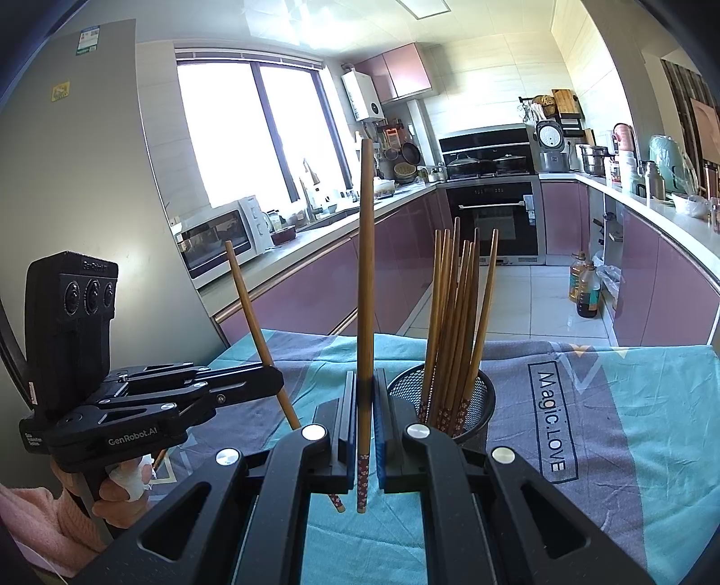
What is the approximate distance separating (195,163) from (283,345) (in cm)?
118.5

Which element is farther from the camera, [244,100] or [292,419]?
[244,100]

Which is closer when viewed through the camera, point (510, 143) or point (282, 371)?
point (282, 371)

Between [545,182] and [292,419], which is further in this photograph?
[545,182]

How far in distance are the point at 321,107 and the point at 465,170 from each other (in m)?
1.385

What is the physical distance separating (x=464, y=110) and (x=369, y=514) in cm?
299.2

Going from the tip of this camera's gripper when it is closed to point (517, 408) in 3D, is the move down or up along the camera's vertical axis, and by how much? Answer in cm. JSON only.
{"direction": "down", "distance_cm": 6.8}

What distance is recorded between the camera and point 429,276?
6.691 ft

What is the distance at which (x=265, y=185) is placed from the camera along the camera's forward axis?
1563mm

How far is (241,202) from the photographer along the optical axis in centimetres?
91.3

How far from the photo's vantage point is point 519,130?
1797 millimetres

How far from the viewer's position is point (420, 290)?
189.3cm

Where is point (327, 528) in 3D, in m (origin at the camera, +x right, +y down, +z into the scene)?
(-0.032, 0.198, 0.195)

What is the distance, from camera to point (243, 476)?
62 mm

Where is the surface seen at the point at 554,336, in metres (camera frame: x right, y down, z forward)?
(1.074, 0.139, 1.274)

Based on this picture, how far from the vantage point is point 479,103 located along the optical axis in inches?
75.39

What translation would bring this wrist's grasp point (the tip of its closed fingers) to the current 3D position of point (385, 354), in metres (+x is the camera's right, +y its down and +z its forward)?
(0.033, 0.025, 0.266)

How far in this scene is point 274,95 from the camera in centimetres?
150.7

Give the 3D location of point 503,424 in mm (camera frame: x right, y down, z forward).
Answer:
(146, 116, 244)

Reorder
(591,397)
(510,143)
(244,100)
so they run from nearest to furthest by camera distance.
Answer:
(591,397) → (244,100) → (510,143)

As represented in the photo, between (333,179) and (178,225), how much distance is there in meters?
1.702

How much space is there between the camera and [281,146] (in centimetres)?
162.1

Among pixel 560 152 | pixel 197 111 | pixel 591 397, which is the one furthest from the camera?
pixel 560 152

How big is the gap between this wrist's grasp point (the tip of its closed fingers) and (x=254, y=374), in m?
0.065

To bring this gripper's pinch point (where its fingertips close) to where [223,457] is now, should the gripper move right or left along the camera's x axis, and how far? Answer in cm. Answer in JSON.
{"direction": "left", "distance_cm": 4.0}

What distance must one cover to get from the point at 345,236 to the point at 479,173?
1.615 m

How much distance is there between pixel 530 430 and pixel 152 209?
75.5 cm
